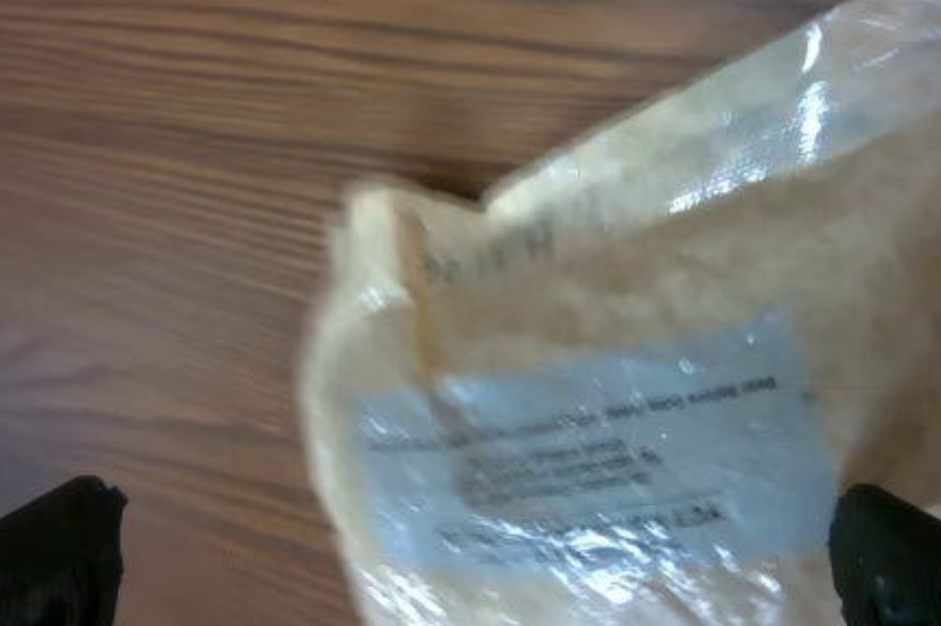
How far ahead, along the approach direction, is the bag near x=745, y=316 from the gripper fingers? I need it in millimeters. 31 mm
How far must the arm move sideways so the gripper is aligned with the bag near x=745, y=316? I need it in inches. Right by 1.6 in
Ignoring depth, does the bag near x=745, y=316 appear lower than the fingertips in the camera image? No
